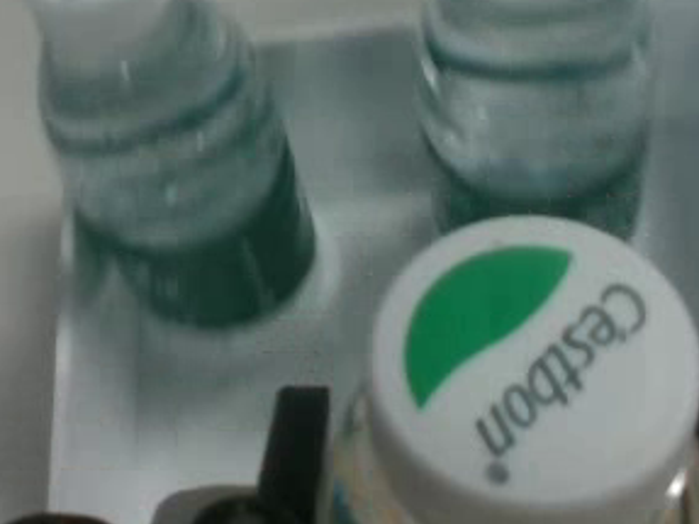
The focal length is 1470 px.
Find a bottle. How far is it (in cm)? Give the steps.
Position in the image: (166, 135)
Opposite edges: (53, 146), (261, 77)
Span in the image = √((261 − 53)² + (146 − 77)²) = 219 px
True span ≈ 5.5 cm
Depth = focal length × true span ÷ span in the image = 1470 × 5.5 ÷ 219 = 36.9 cm
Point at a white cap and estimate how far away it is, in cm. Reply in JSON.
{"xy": [534, 357], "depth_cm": 14.6}
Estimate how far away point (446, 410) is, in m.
0.143
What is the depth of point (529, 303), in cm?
15.0
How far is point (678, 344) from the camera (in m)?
0.146
